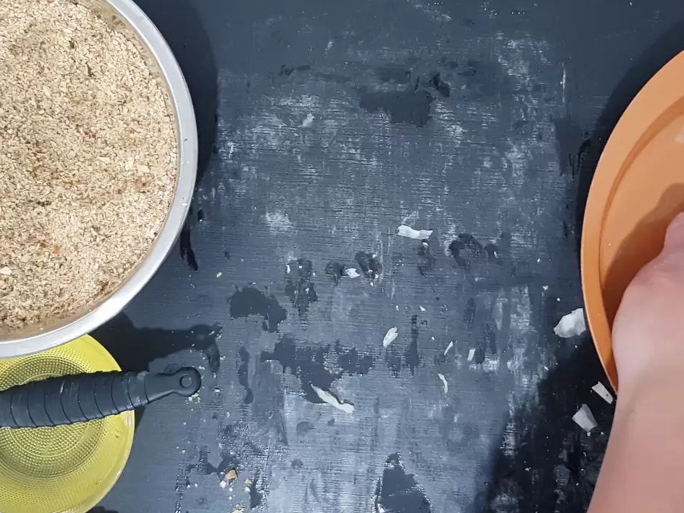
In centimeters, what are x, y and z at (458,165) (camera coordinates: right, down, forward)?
(12, -9, 69)

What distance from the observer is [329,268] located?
0.69m

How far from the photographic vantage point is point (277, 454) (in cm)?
69

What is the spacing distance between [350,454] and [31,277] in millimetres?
347

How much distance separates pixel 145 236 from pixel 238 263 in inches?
4.0

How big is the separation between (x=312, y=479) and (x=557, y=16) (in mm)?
537

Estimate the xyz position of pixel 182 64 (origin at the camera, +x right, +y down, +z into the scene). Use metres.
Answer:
(-0.16, -0.20, 0.71)

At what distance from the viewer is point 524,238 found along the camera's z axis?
0.69 m

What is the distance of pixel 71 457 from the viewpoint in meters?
0.68

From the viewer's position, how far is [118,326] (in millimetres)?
701

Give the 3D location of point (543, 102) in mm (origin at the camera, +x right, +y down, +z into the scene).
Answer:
(208, -158, 693)

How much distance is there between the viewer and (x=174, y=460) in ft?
2.27

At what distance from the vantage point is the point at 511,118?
69cm

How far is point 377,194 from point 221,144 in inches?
6.6

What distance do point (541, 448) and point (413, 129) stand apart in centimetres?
35

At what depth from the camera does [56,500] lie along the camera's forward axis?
668mm

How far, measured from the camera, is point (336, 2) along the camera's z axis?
70cm

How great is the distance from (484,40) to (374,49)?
0.11m
